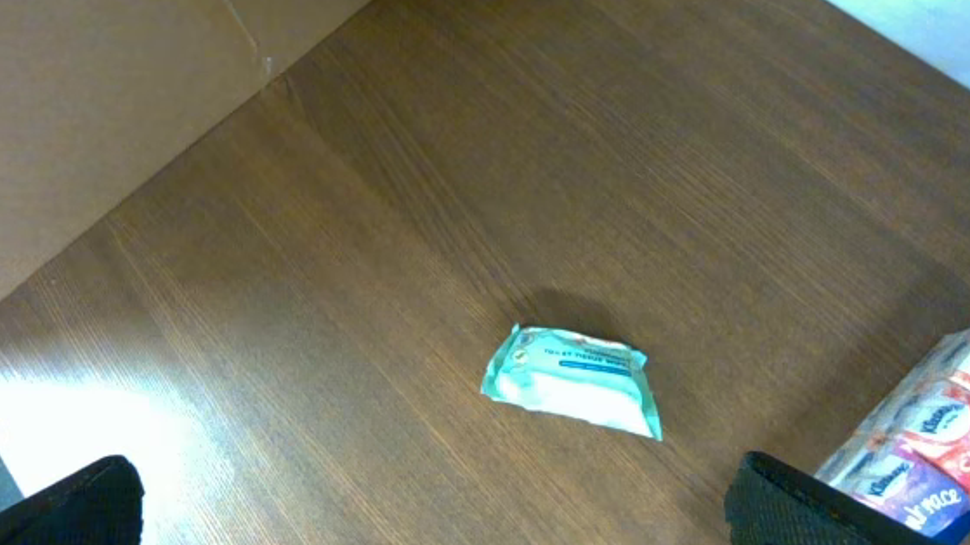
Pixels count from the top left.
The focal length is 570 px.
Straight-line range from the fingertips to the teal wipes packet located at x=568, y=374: 30.6 cm.
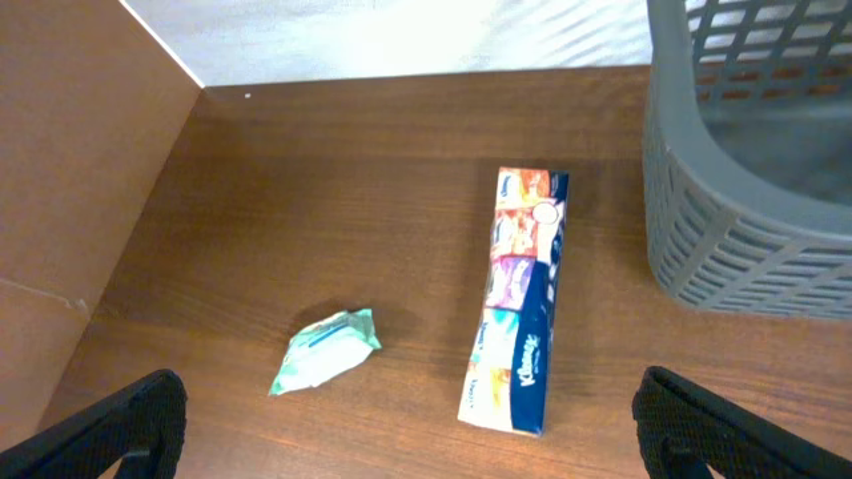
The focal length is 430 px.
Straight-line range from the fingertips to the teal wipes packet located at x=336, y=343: 37.4 cm.
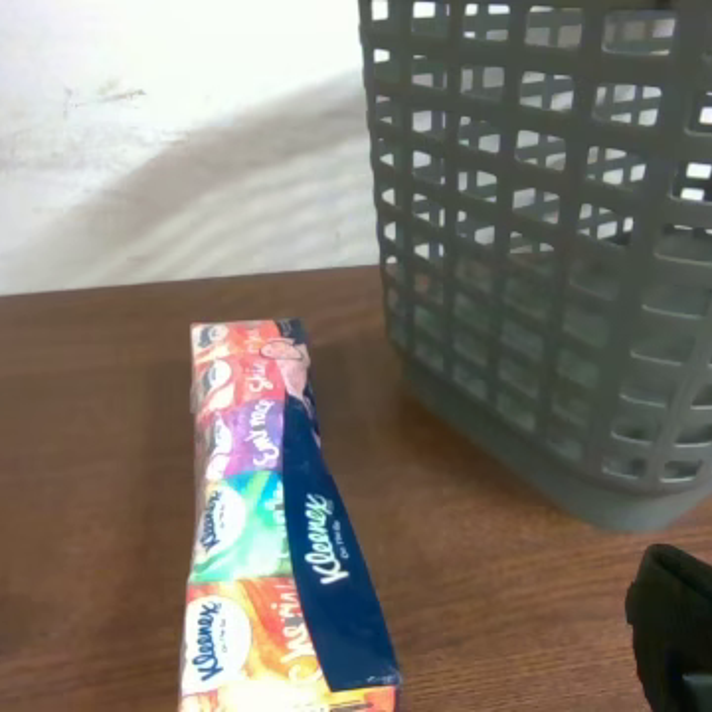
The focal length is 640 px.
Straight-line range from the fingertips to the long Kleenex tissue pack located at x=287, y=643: 14.1 cm.
